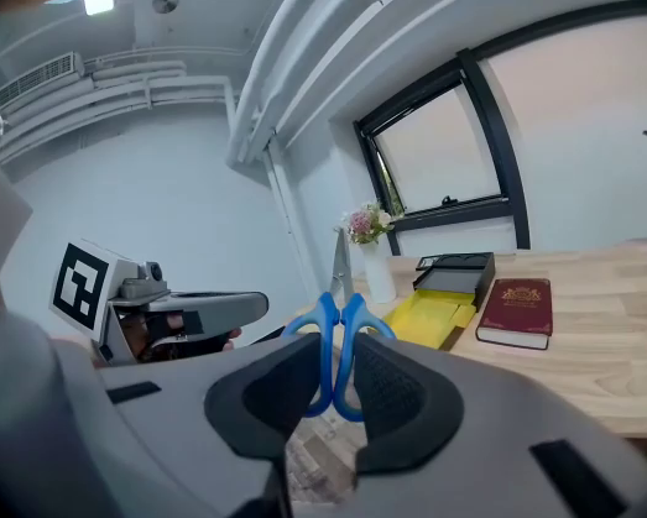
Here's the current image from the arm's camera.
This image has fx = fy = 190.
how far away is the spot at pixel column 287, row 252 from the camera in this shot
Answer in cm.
Approx. 208.6 cm
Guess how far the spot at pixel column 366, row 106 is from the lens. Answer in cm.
Approx. 106.7 cm
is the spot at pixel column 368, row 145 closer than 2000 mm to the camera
Yes
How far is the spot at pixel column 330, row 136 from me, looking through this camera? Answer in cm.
Approx. 119.5 cm
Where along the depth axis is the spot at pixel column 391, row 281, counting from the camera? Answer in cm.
Approx. 66.5 cm
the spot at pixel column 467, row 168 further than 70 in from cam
No
